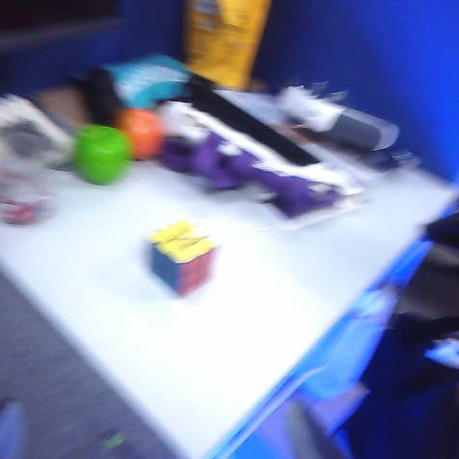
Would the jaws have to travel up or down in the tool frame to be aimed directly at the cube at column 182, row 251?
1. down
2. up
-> 1
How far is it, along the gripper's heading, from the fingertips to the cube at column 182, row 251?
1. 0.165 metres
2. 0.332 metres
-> 2
